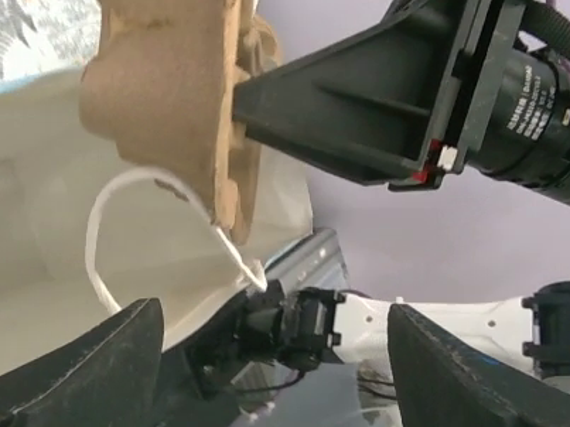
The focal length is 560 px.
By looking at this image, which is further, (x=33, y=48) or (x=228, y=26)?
(x=33, y=48)

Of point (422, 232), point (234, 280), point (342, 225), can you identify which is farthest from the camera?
point (342, 225)

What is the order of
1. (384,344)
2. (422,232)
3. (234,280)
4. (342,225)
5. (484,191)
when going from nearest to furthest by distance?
(234,280)
(384,344)
(484,191)
(422,232)
(342,225)

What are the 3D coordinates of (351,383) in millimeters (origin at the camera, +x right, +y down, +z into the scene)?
(110, 283, 906)

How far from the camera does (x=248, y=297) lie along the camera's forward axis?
687 mm

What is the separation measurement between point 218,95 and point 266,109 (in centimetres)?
9.1

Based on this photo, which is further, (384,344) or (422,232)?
(422,232)

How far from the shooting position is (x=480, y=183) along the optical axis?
78.2 centimetres

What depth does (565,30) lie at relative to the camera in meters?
0.239

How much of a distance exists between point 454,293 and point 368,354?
0.335 metres

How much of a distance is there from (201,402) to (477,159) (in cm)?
46.0

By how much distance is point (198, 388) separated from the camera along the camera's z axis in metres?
0.608

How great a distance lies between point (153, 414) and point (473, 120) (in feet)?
1.487

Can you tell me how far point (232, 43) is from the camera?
0.137 m

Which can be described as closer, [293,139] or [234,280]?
[293,139]

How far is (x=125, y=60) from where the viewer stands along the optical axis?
0.147 metres

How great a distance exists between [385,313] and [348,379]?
0.371 m

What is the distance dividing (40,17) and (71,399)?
1.693 feet

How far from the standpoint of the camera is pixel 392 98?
232mm

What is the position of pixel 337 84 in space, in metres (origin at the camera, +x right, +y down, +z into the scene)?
(0.021, -0.052, 0.228)

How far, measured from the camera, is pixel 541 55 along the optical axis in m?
0.257

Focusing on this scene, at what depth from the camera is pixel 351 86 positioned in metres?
0.229

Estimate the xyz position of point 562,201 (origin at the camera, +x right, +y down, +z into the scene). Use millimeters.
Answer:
(141, -6, 282)
